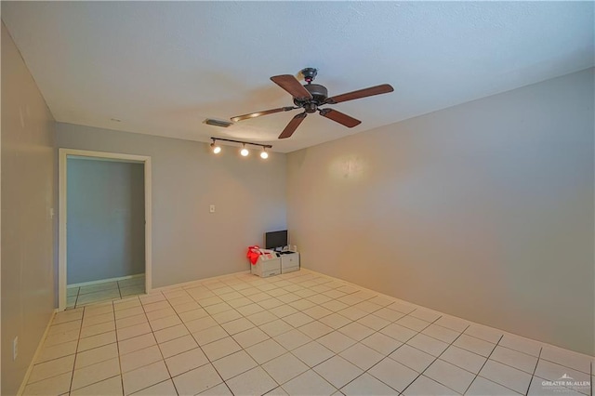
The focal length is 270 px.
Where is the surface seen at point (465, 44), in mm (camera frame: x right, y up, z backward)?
(1137, 1043, -1815)

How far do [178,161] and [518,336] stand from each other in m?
4.76

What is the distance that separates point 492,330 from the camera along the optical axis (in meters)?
2.70

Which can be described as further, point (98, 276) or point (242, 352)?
point (98, 276)

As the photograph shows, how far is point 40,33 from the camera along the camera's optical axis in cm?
165

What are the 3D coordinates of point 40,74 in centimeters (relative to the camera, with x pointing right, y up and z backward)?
(-210, 100, -219)

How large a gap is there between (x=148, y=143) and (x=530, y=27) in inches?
173

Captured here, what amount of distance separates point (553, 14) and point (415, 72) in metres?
0.82

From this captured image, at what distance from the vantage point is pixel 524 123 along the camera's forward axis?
251cm

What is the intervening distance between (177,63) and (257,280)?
351 centimetres

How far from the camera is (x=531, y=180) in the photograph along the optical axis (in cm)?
247

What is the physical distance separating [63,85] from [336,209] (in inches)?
143

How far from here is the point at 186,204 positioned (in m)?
4.34

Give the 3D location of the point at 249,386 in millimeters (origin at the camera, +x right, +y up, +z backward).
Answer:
(-352, -1386, -1972)

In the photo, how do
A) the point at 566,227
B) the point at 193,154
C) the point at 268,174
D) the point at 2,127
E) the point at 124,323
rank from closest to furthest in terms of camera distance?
the point at 2,127, the point at 566,227, the point at 124,323, the point at 193,154, the point at 268,174

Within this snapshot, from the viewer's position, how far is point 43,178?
8.87 ft

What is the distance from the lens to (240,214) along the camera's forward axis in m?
4.93

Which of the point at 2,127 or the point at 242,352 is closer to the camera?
the point at 2,127

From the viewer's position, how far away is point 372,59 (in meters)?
1.99

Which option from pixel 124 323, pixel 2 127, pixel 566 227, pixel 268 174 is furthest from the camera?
pixel 268 174

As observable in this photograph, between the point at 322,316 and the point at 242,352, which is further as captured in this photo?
the point at 322,316

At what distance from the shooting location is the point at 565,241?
2.31 meters

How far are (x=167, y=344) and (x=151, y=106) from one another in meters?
2.42
